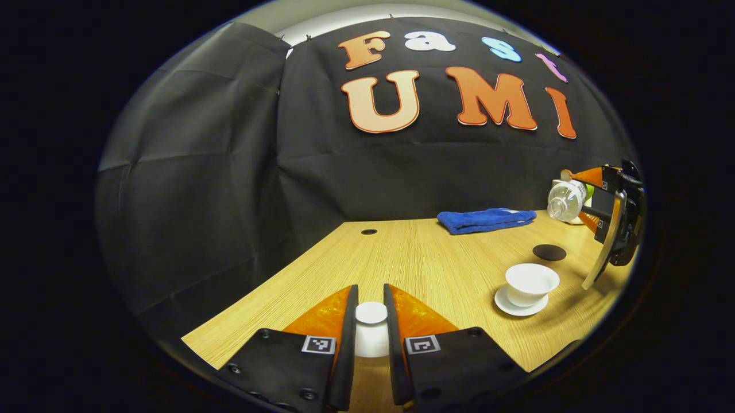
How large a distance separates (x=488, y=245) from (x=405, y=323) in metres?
0.423

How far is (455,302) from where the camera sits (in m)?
0.229

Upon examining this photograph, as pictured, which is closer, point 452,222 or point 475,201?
point 452,222

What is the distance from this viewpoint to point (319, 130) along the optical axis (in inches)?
25.13

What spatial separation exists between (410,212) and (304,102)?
2.205ft

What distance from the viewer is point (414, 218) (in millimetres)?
693

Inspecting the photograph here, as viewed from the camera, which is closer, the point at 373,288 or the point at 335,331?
the point at 335,331

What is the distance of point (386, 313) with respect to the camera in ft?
0.324

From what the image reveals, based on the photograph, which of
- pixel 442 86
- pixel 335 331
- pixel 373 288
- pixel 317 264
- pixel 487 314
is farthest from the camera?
pixel 442 86

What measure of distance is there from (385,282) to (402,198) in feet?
1.396

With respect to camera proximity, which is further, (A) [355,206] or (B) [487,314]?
(A) [355,206]

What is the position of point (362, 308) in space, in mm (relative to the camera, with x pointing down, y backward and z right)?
(73, -104, -4)

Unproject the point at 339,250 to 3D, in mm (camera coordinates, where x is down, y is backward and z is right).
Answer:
(124, -484, -77)

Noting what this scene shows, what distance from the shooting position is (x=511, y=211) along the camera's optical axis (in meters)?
0.513

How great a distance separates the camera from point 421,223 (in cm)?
64.6

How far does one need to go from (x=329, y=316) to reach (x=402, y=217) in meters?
0.629

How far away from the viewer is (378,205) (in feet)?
2.302

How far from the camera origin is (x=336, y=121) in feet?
2.050

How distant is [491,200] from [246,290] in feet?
3.056

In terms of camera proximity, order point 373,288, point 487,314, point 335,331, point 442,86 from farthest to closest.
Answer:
point 442,86 > point 373,288 > point 487,314 > point 335,331

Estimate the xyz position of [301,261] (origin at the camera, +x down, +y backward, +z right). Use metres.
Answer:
(0.144, -0.414, -0.162)

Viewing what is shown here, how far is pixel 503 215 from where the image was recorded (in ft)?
1.615

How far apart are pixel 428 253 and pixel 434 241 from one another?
0.082 meters
